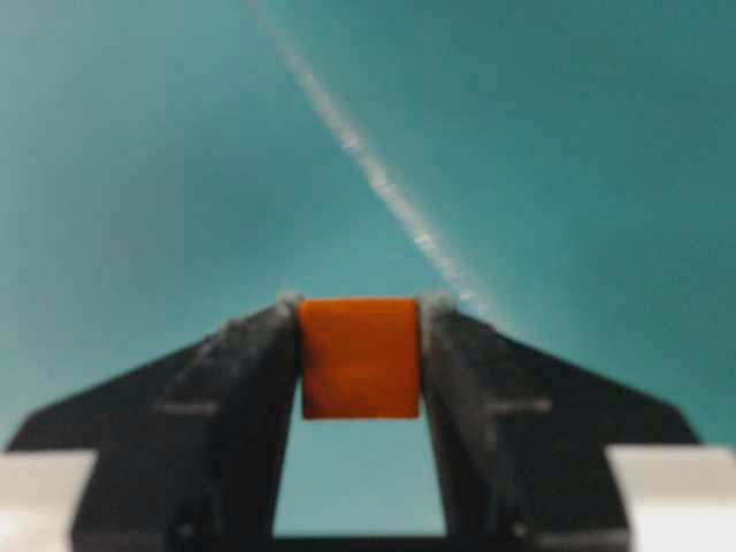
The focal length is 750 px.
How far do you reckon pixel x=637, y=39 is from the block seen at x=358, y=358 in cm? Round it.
~22 centimeters.
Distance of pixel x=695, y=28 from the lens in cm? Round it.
~30 centimeters.
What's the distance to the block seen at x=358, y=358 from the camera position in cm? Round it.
~15 centimeters.
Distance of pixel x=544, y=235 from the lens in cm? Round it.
~31 centimeters.
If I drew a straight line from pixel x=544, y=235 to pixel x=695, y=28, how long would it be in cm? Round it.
~10 centimeters.
